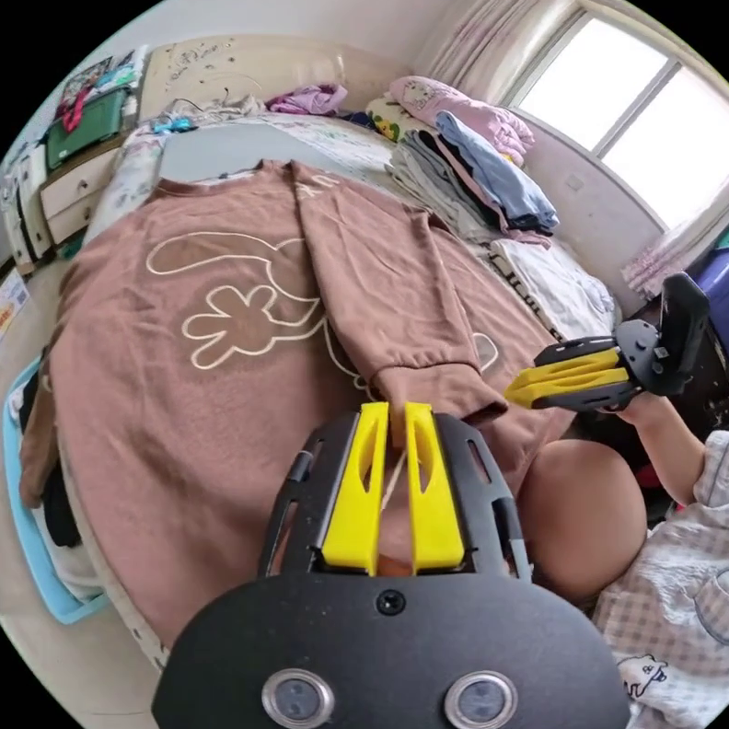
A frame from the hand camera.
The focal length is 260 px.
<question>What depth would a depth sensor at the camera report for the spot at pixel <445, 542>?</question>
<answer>I'd estimate 5.6 cm.</answer>
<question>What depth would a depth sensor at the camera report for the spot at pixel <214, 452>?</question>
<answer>I'd estimate 18.0 cm.</answer>
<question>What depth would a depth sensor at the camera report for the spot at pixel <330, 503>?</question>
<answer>I'd estimate 7.0 cm.</answer>
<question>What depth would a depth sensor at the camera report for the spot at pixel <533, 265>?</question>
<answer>I'd estimate 58.1 cm.</answer>
